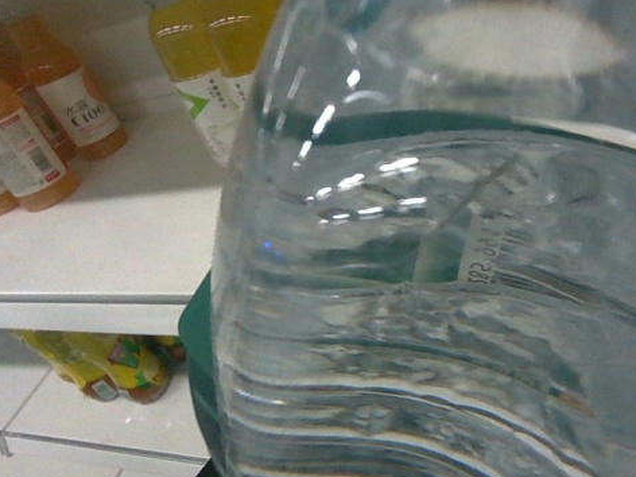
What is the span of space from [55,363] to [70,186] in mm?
266

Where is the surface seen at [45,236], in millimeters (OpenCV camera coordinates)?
(-276, -2, 575)

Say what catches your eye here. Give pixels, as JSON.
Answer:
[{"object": "water bottle", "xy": [499, 282]}]

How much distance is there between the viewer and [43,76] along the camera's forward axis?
0.639 m

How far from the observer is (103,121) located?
2.231 feet

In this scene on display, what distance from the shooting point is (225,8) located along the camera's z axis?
1.373 feet

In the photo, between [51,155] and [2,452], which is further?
[2,452]

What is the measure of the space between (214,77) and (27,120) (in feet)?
0.812

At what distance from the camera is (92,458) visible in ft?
2.546

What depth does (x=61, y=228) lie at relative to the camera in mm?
580

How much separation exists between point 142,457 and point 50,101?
0.456m

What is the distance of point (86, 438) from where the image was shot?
0.781 metres

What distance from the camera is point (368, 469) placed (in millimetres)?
87

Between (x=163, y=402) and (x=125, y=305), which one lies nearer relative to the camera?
(x=125, y=305)

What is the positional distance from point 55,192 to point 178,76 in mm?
239

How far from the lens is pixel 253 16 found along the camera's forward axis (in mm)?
415

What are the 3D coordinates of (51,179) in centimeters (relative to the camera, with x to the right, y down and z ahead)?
(-29.1, -6.5, 61.9)

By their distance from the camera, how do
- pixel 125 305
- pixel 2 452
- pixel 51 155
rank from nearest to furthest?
1. pixel 125 305
2. pixel 51 155
3. pixel 2 452
